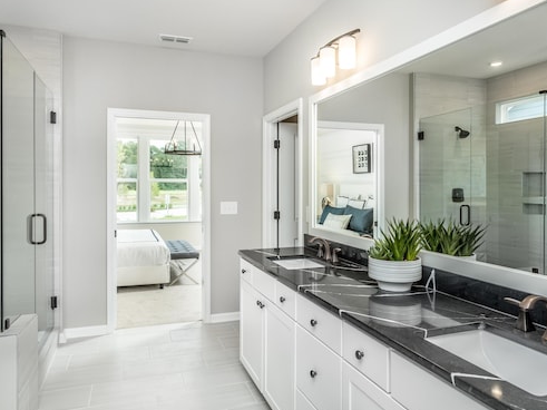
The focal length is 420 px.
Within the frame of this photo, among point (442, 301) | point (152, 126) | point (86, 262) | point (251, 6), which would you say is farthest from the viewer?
point (152, 126)

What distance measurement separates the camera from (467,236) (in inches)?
72.9

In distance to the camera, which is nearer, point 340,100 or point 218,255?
point 340,100

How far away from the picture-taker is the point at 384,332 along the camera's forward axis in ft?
4.54

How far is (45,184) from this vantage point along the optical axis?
360 cm

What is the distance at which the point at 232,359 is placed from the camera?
3386 mm

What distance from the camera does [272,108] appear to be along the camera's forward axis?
13.6ft

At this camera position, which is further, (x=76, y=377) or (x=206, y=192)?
(x=206, y=192)

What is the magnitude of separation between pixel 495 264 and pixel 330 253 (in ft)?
4.23

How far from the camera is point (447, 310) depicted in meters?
1.66

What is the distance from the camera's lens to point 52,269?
3774 millimetres

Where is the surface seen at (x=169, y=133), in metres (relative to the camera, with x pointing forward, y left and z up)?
(7.95, 1.97, 1.37)

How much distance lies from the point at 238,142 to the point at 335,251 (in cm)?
202

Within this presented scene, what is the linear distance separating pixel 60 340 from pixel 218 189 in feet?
6.49

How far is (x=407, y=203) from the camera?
7.32 ft

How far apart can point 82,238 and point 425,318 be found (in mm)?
3294

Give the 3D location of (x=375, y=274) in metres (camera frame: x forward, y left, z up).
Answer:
(1.99, -0.49, -0.33)

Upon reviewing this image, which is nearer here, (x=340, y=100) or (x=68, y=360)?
(x=340, y=100)

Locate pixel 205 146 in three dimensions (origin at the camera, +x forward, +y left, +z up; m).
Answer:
(4.29, 0.70, 0.60)

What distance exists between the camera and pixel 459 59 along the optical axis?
72.1 inches

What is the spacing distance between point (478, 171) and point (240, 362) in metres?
2.36

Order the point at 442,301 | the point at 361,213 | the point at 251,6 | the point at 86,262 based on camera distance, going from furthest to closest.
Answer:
the point at 86,262 → the point at 251,6 → the point at 361,213 → the point at 442,301

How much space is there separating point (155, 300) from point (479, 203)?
4.25 m
